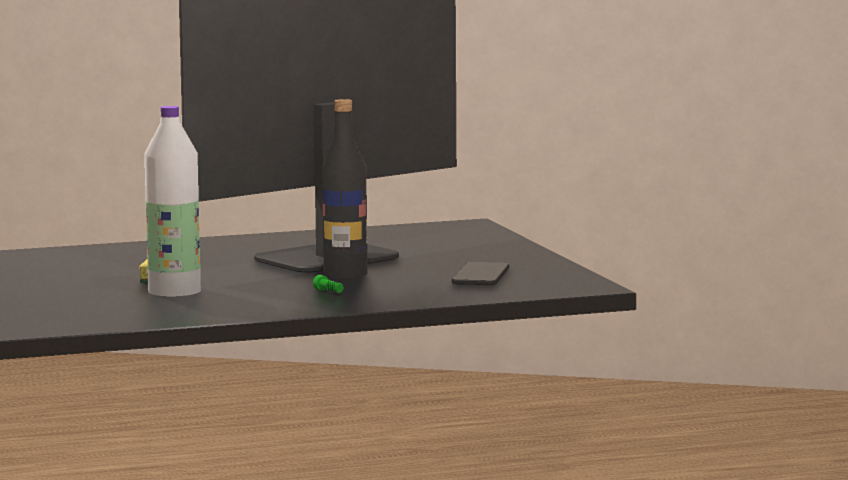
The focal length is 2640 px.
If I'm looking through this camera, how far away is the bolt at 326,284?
Looks like 4.39m.

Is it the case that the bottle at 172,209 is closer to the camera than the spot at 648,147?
Yes.

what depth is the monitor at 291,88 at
Approximately 4.58m.

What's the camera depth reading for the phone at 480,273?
That's 4.50m.

